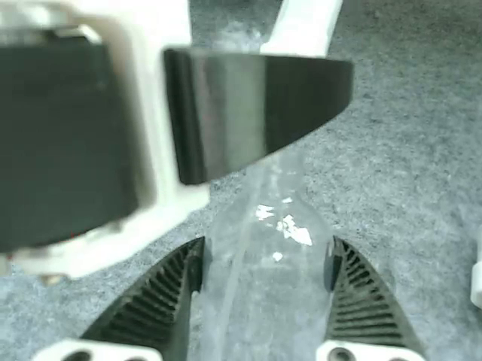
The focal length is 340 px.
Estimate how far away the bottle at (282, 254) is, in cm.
11.2
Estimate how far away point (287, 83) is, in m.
0.07
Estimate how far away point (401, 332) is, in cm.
8.0
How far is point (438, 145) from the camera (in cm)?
22.6
